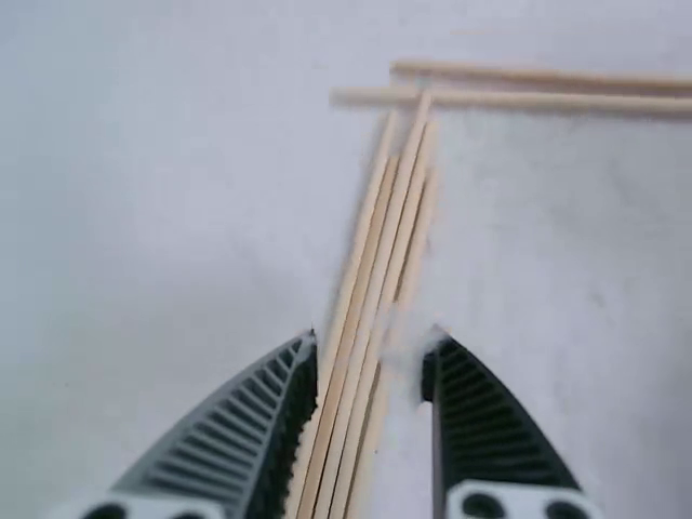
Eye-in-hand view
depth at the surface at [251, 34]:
22.2 cm
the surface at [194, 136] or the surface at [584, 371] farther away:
The surface at [194, 136]
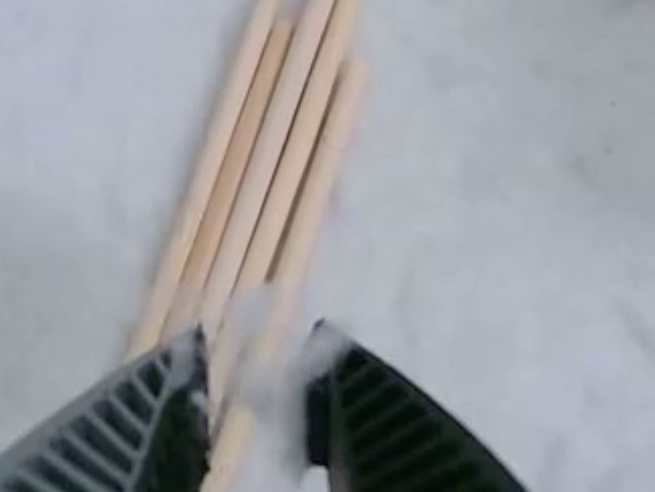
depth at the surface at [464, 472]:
10.1 cm
